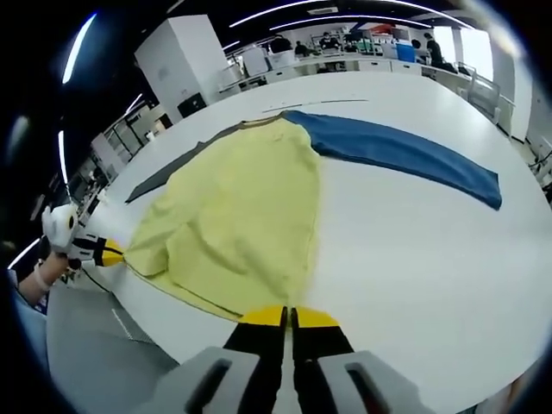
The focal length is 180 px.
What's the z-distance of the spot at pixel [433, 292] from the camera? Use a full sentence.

Along the camera's viewing axis, the spot at pixel [433, 292] is 9.7cm out.

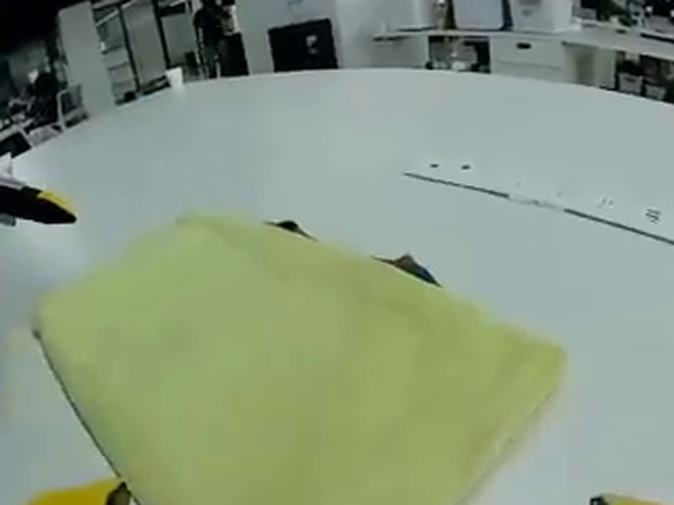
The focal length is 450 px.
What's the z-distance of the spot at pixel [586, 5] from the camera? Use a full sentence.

Along the camera's viewing axis, the spot at pixel [586, 5] is 408.9cm out.

